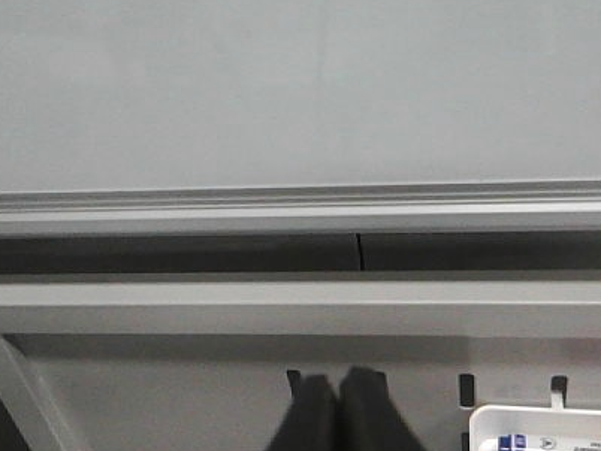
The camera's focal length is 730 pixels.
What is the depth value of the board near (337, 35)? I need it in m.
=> Looks like 0.225 m.
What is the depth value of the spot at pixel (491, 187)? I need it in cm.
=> The depth is 25.1 cm.
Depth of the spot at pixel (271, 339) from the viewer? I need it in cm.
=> The depth is 32.2 cm.
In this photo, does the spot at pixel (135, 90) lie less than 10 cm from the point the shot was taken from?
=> no
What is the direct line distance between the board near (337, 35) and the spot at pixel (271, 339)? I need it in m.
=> roughly 0.148 m
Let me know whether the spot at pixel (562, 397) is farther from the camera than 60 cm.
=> no
